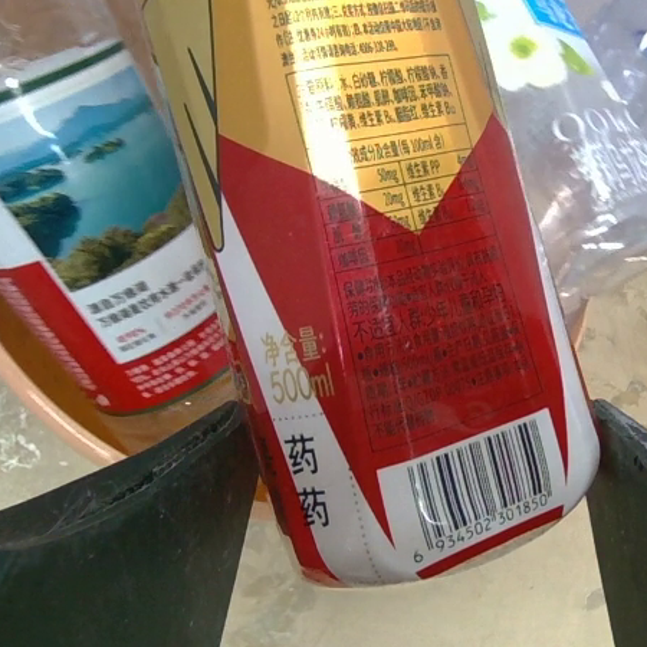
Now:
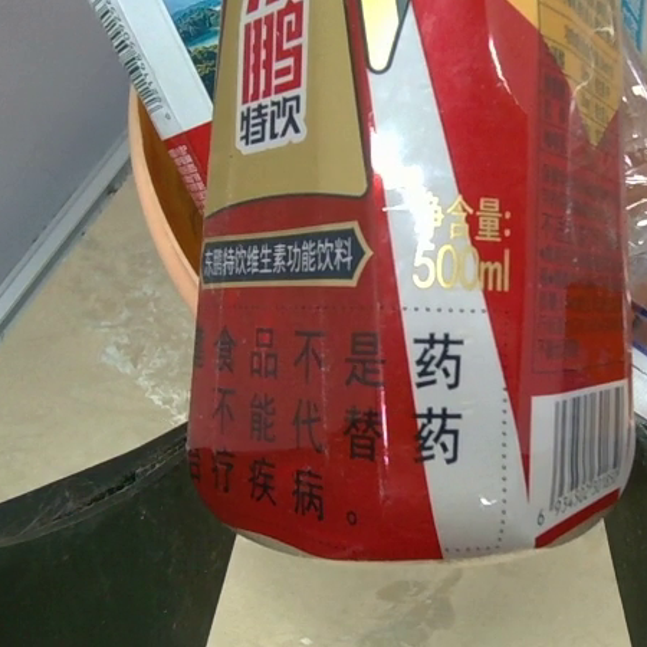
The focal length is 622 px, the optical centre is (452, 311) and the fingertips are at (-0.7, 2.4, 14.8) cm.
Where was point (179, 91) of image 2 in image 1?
out of view
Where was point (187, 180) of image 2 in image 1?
[12, 302]
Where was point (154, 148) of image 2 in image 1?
out of view
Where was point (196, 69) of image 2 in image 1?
[17, 221]
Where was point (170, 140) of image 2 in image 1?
out of view
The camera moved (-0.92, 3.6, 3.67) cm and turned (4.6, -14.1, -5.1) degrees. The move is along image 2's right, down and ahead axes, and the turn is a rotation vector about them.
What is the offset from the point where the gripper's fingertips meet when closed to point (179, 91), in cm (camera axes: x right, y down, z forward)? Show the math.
In image 1: out of view, so can't triangulate
Depth ≈ 14.0 cm
Right of the camera = (x - centre x) · depth / focal length = (179 - 452) · 14.0 / 622 = -6.1 cm
Down from the camera = (y - centre y) · depth / focal length = (91 - 311) · 14.0 / 622 = -5.0 cm
Offset = (right, down, depth) - fingertips = (-6.1, -5.0, 14.0) - (-0.7, 2.4, 14.8) = (-5.4, -7.4, -0.8) cm
Would closing now pinch that exact spot? no
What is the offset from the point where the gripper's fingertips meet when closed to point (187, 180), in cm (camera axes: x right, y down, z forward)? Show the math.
In image 1: (12, 302)
Lens distortion: small
With the camera's turn undone = (12, 302) rotated by (-4.6, 14.1, 5.1) degrees = (211, 322)
Parallax in y = 322 - 180 = 142 px
Pixels from centre = 322 - 311 = 11 px
Depth = (focal length · move down - pixels from centre · move ahead) / parallax = (622 · 3.6 - 11 · 3.67) / 142 = (2239.2 - 40.37) / 142 = 2198.83 / 142 = 15.5 cm
Right of the camera = (x - centre x) · depth / focal length = (187 - 452) · 15.5 / 622 = -6.6 cm
Down from the camera = (y - centre y) · depth / focal length = (180 - 311) · 15.5 / 622 = -3.3 cm
Offset = (right, down, depth) - fingertips = (-6.6, -3.3, 15.5) - (-0.7, 2.4, 14.8) = (-5.9, -5.7, 0.7) cm
Would closing now pinch that exact spot? no
